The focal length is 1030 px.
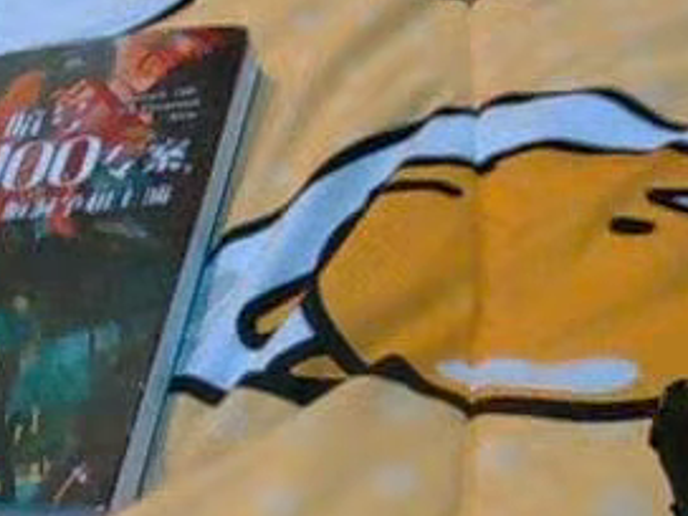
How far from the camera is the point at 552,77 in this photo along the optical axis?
1.153ft

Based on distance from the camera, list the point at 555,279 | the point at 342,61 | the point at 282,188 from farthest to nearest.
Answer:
the point at 342,61 > the point at 282,188 > the point at 555,279

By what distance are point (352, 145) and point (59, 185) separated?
0.315ft

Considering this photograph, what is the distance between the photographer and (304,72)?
0.37 metres

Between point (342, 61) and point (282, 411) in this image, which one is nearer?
point (282, 411)

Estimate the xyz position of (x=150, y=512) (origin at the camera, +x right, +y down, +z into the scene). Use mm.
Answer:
(-46, 60, 234)

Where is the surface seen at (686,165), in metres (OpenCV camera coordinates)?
(0.097, -0.026, 0.306)

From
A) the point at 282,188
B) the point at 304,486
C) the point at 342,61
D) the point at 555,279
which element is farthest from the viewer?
the point at 342,61

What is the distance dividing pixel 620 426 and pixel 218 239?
127 millimetres

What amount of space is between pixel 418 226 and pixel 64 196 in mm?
115

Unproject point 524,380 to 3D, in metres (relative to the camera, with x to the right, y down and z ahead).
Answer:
(0.043, 0.030, 0.253)

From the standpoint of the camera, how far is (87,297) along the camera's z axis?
29.2 cm

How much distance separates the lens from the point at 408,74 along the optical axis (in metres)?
0.36

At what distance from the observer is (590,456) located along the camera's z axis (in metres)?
0.23

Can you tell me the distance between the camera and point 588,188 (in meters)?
0.30

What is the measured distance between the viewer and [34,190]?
13.09 inches

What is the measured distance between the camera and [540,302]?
0.27 metres

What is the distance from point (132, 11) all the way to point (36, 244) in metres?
0.15

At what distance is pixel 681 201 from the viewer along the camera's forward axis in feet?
0.97

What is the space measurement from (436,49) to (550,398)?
0.17m

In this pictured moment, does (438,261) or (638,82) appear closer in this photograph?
(438,261)

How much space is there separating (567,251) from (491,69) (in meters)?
0.10

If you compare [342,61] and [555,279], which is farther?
[342,61]
